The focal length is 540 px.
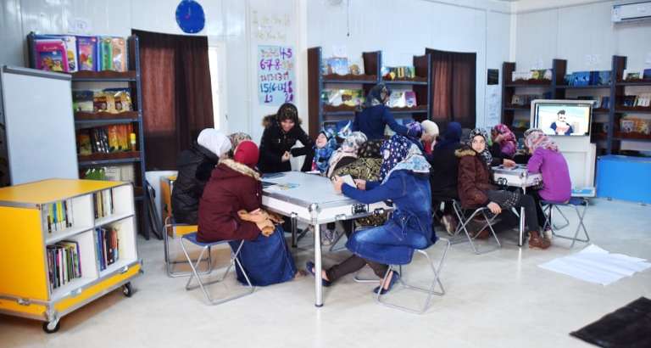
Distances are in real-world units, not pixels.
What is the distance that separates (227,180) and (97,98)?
2340 mm

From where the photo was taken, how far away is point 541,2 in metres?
8.80

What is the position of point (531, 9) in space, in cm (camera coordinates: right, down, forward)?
(345, -275, 901)

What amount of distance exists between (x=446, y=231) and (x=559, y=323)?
7.99 feet

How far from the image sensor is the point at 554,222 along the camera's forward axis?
6199 mm

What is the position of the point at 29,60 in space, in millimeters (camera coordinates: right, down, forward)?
(-2734, -1044, 4957)

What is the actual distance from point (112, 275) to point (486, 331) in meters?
2.52

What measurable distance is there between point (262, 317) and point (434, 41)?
19.5 feet

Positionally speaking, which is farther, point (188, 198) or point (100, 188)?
point (188, 198)

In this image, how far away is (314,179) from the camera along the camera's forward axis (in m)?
4.55

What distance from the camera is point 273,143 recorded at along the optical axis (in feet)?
17.7

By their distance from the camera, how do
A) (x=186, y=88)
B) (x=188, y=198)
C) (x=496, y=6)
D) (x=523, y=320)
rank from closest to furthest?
(x=523, y=320)
(x=188, y=198)
(x=186, y=88)
(x=496, y=6)

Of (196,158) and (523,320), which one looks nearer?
(523,320)

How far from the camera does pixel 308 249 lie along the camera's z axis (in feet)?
17.0

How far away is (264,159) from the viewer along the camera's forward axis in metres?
5.35

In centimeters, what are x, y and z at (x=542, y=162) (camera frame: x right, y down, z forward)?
(207, -11, 513)

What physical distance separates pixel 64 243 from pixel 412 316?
2360 millimetres

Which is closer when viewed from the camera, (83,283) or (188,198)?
(83,283)

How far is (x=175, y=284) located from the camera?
420cm

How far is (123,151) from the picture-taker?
543cm

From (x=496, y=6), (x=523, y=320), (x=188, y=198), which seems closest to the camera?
(x=523, y=320)

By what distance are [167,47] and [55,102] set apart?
1.58 meters

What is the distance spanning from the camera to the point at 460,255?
492cm
